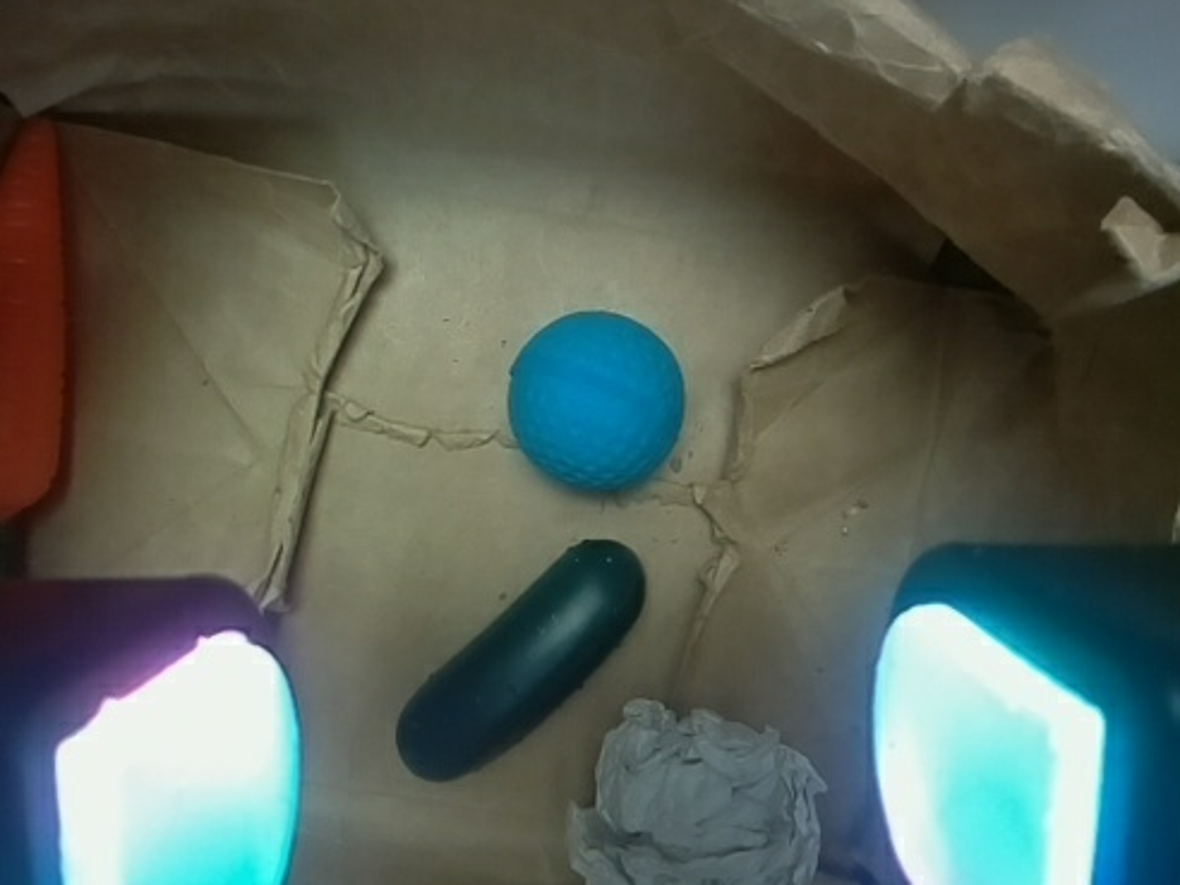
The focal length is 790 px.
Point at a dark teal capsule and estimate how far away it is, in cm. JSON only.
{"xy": [526, 658], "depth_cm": 18.6}
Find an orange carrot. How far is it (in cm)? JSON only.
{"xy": [1, 336], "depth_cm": 18.4}
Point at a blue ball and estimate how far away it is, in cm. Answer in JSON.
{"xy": [595, 399], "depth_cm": 17.1}
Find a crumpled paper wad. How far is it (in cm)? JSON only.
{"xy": [699, 811], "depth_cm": 15.6}
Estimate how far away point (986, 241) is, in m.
0.125
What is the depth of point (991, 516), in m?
0.180
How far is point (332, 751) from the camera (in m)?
0.197
